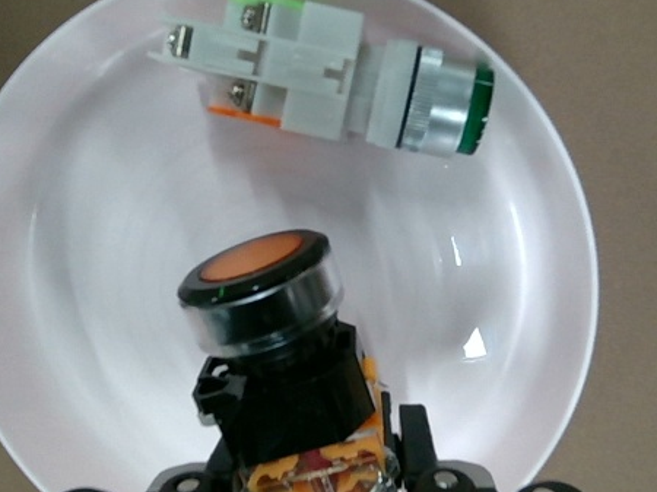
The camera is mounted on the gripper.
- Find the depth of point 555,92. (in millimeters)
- 158 mm.
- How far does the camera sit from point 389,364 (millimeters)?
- 176 mm.
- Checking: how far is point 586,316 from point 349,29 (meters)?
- 0.099 m.
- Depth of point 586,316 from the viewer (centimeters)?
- 15.3 cm.
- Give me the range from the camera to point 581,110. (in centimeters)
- 15.8 cm.
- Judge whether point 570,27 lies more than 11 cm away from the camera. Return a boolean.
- True
